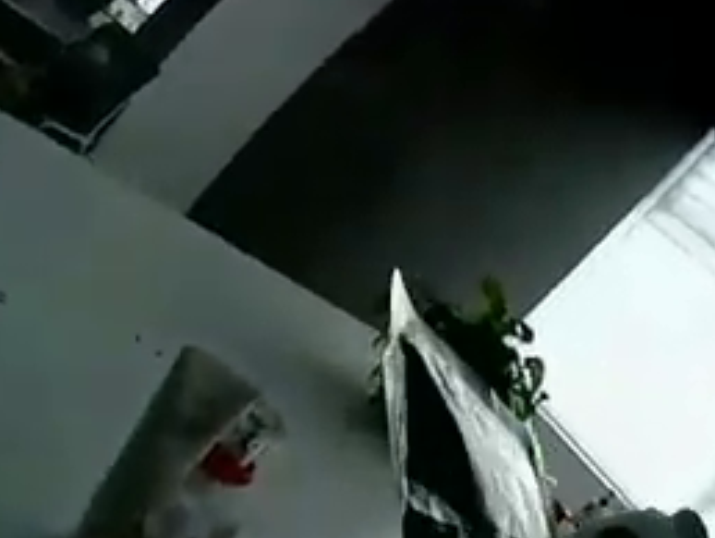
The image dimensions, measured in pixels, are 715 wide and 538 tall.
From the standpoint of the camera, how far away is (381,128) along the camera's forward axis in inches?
131.08

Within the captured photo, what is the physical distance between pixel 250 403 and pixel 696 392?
2.404m

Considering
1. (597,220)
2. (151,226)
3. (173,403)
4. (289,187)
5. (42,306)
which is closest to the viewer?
(173,403)

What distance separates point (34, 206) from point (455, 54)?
2.986m

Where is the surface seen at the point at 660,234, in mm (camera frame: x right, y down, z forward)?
(1424, -210, 2525)

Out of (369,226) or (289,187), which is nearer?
(369,226)

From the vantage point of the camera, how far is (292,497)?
64.2 cm

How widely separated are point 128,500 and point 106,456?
152 mm

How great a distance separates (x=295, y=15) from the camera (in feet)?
9.393

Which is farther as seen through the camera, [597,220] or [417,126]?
[417,126]

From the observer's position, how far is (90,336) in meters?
0.606

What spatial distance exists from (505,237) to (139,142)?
1904 mm

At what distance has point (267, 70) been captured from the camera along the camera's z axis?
2.986 meters

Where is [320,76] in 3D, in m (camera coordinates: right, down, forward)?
(-0.270, -1.245, 3.643)

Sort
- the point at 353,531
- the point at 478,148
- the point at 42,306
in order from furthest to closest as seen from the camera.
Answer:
1. the point at 478,148
2. the point at 353,531
3. the point at 42,306

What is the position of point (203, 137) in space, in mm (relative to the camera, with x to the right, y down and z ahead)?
(-831, -719, 3023)

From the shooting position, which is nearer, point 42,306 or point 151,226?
point 42,306

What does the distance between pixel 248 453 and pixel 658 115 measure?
2926 mm

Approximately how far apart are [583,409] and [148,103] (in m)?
2.543

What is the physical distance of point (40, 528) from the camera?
13.43 inches

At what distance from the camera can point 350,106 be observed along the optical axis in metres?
3.461

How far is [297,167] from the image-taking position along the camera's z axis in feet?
11.413

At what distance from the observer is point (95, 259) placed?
771 millimetres
